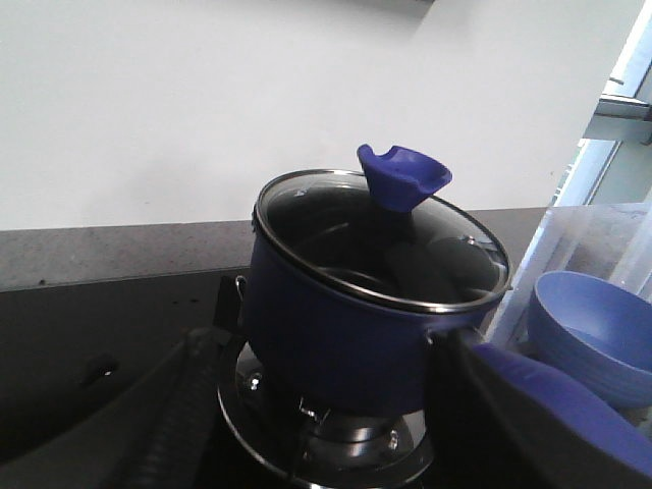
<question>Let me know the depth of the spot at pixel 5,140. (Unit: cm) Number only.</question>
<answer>43</answer>
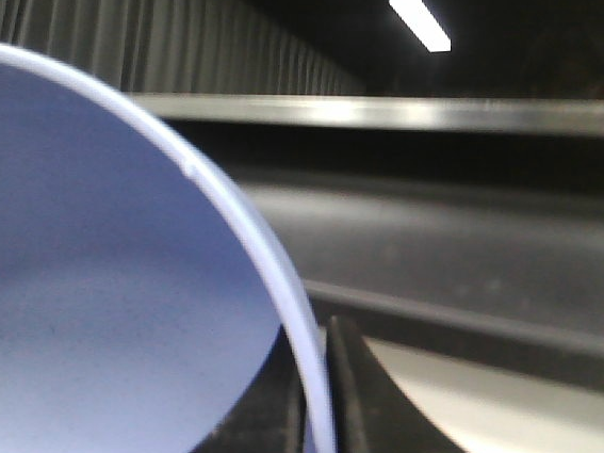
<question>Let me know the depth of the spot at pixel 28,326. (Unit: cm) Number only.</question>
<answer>15</answer>
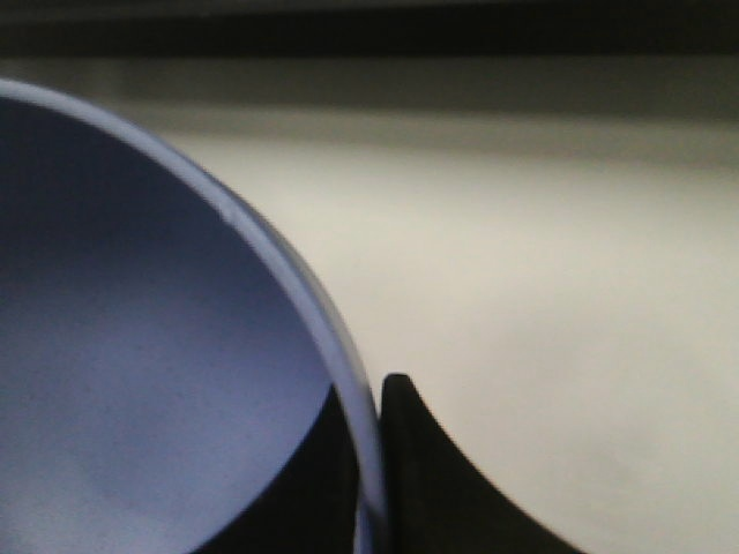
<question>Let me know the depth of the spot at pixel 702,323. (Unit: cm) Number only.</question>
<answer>30</answer>
